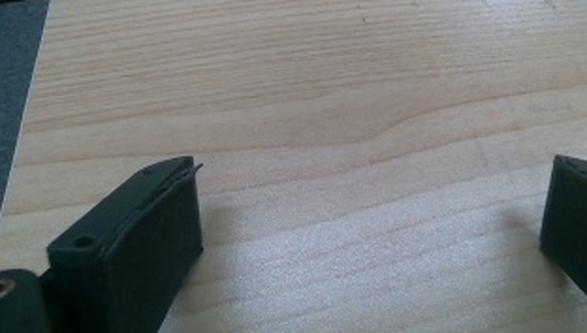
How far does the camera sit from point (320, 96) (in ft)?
0.394

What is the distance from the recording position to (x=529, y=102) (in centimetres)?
11.3

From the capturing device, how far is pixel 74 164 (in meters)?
0.117

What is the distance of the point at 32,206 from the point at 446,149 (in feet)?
0.363

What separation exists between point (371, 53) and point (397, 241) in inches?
2.38

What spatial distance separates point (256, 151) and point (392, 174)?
3.7 cm

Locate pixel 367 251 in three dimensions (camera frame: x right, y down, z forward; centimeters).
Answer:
(1.8, 2.1, 9.9)

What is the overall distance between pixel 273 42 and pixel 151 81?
4.0 centimetres

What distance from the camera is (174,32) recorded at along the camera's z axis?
0.447 feet

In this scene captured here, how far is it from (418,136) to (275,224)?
46mm

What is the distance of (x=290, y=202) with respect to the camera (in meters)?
0.106

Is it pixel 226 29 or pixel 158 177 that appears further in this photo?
pixel 226 29

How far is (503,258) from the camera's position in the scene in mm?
95

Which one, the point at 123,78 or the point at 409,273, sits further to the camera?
the point at 123,78

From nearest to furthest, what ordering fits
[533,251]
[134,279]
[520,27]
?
[134,279], [533,251], [520,27]

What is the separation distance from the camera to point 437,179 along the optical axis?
0.105 metres

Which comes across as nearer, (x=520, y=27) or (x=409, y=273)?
(x=409, y=273)

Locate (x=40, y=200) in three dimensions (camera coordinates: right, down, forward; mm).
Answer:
(-66, 9, 113)

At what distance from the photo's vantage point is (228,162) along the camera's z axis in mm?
113

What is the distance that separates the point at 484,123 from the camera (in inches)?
4.38

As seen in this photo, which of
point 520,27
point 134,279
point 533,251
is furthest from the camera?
point 520,27

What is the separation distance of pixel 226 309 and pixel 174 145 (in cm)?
4.7

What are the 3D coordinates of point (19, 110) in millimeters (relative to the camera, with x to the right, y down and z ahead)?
(-600, -125, 943)
